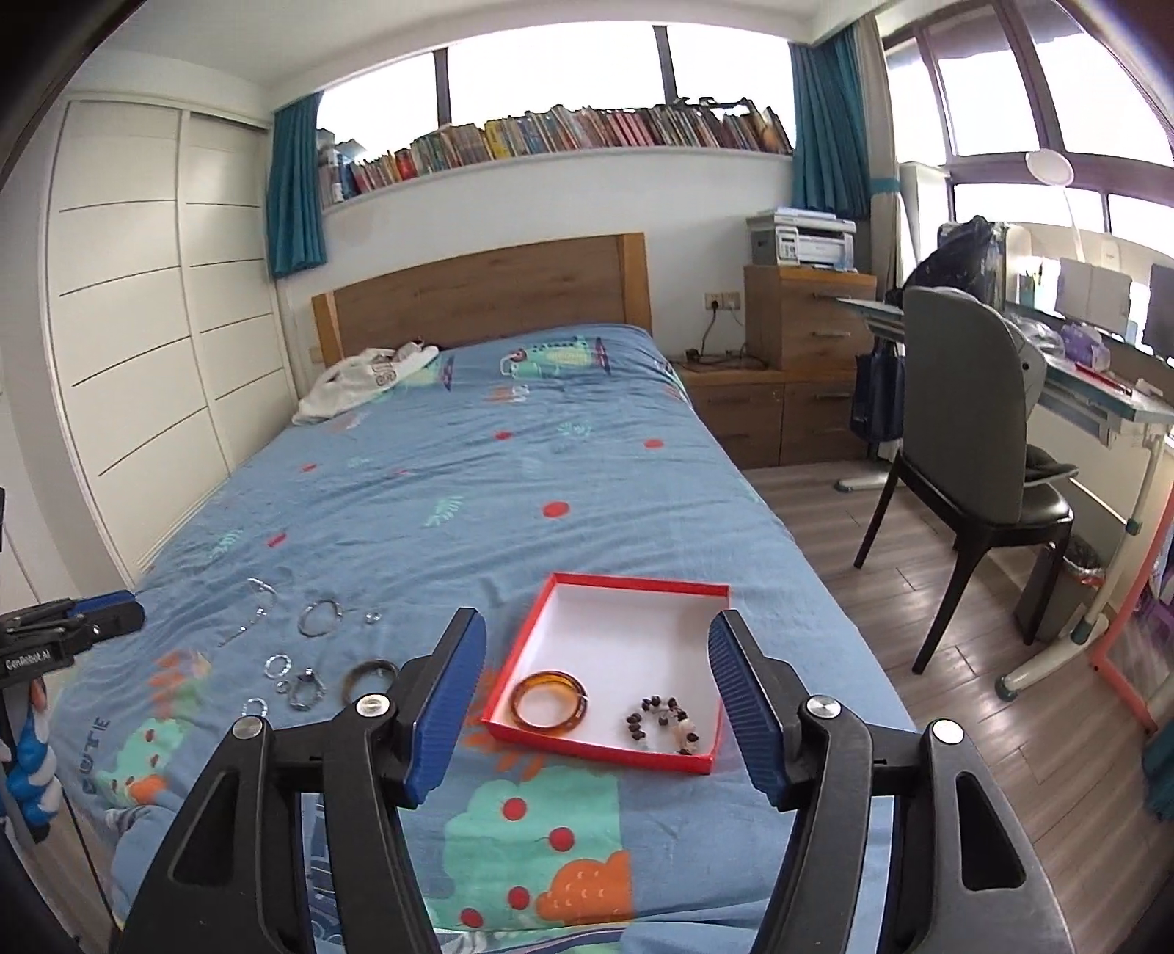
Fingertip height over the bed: 26 centimeters.
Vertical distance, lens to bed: 36 centimeters.
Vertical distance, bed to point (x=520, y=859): 0 centimeters.
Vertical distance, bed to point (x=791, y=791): 28 centimeters.
